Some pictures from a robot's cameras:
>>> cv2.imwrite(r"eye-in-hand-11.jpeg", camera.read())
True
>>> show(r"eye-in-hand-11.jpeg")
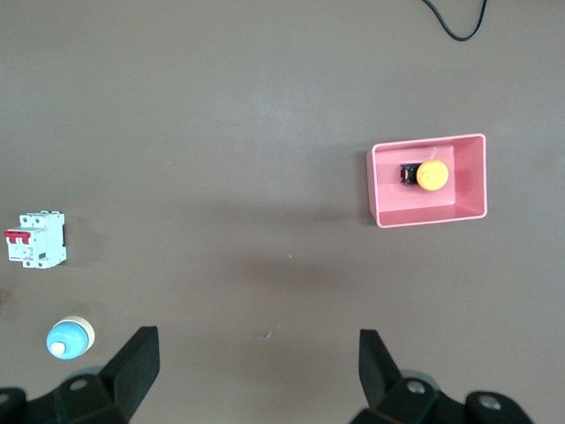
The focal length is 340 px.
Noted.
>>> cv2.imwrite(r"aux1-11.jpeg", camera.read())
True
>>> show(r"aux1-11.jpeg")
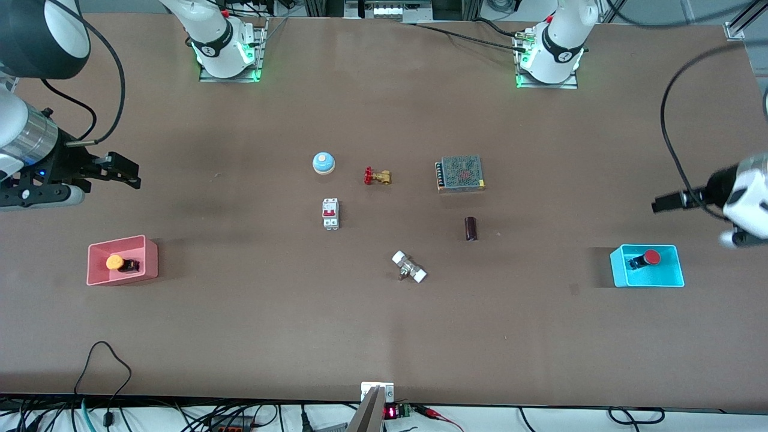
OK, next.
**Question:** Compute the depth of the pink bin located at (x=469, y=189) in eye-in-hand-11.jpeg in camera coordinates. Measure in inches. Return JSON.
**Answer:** {"value_in": 18.7}

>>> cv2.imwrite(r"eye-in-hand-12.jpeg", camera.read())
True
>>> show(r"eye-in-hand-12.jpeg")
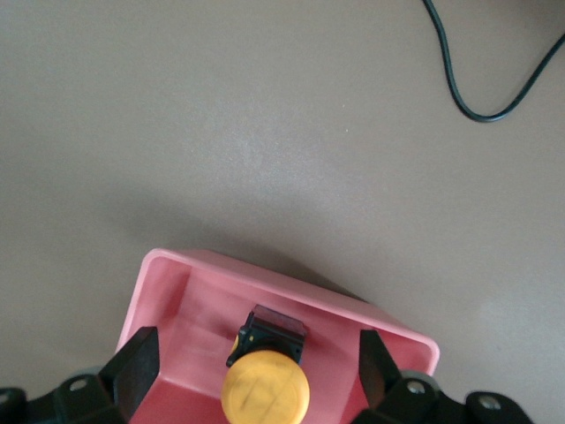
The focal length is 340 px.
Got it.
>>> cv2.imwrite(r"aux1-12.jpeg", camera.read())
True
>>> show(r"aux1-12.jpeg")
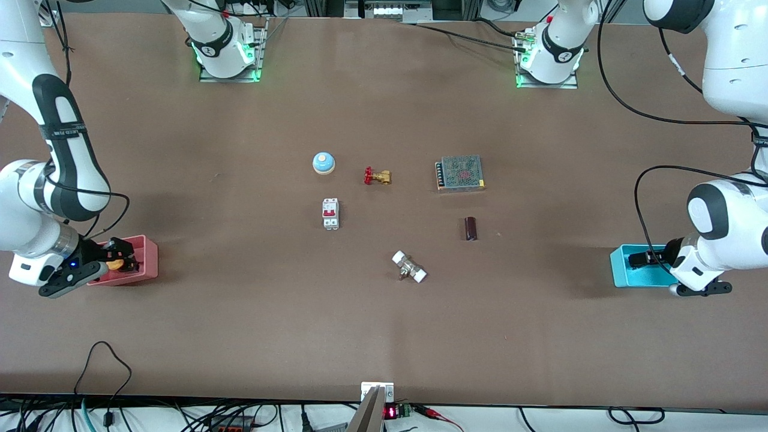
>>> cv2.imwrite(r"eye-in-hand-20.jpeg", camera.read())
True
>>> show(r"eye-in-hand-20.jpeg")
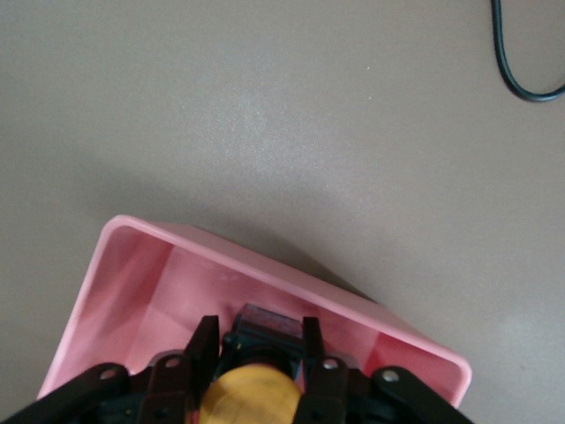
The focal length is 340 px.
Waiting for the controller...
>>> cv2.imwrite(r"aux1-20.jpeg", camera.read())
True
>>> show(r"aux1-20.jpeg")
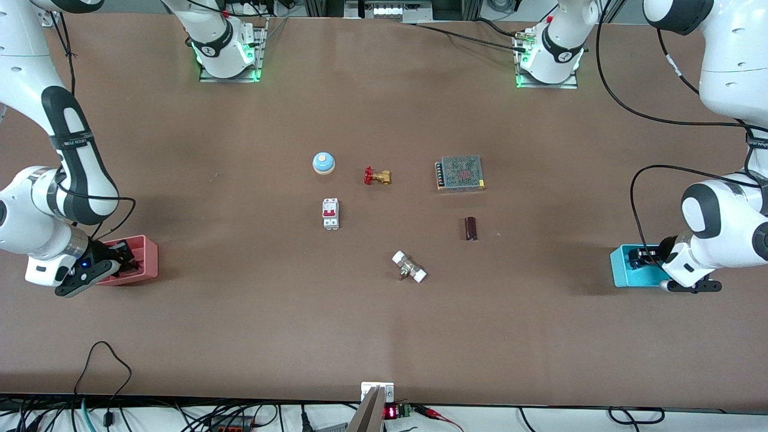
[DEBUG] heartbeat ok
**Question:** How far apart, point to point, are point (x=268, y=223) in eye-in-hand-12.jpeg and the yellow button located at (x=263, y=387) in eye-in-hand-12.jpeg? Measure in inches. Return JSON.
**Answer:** {"value_in": 4.2}

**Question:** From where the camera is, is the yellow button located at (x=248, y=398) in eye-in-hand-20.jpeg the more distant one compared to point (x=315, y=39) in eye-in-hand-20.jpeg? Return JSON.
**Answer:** {"value": false}

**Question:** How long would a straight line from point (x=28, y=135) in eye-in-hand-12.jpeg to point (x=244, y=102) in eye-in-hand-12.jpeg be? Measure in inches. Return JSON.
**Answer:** {"value_in": 5.7}

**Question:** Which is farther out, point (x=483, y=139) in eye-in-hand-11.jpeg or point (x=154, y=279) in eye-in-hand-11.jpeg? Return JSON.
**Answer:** {"value": "point (x=154, y=279) in eye-in-hand-11.jpeg"}

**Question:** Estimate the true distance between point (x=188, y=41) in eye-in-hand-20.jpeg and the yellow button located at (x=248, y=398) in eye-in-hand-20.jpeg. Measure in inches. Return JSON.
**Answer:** {"value_in": 7.0}

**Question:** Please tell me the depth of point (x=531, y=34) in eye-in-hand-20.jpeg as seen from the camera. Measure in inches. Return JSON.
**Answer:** {"value_in": 7.4}

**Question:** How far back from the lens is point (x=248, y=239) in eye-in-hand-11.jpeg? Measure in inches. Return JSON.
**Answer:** {"value_in": 20.6}

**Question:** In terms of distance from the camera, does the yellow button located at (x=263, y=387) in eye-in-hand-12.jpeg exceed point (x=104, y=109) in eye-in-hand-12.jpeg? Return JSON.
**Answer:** {"value": false}

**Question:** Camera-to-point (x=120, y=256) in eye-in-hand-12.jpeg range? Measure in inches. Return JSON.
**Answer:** {"value_in": 8.9}

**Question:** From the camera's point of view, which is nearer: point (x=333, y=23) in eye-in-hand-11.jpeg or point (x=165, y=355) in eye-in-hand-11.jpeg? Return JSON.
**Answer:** {"value": "point (x=333, y=23) in eye-in-hand-11.jpeg"}

